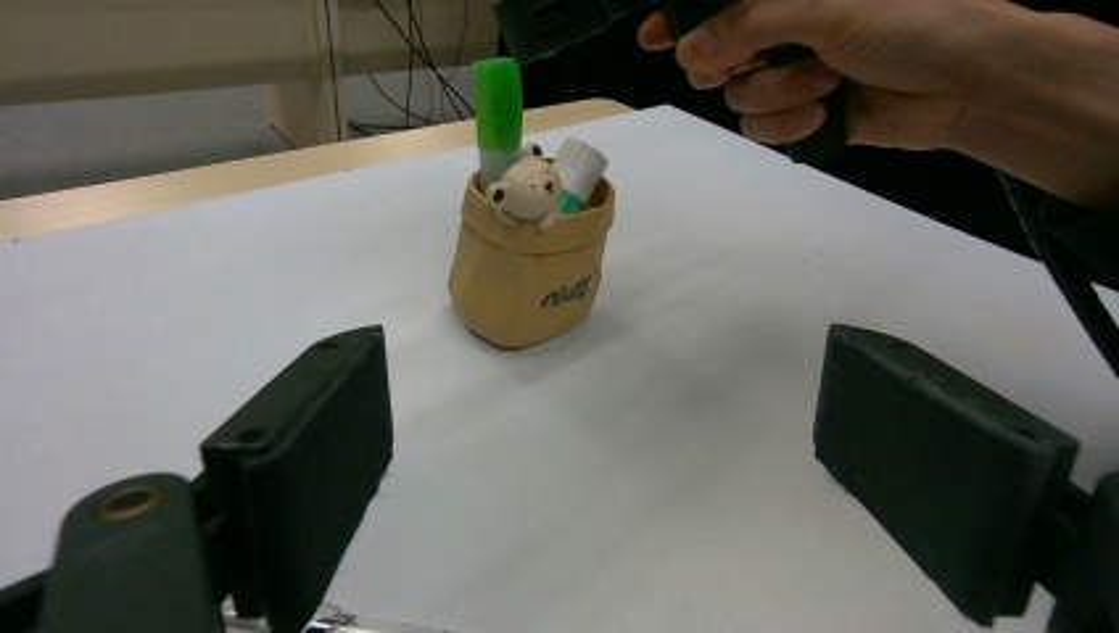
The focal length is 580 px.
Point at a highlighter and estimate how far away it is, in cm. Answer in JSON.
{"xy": [500, 101], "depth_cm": 26.9}
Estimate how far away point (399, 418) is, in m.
0.259
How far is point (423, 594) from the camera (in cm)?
19.9
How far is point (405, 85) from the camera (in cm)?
197.0
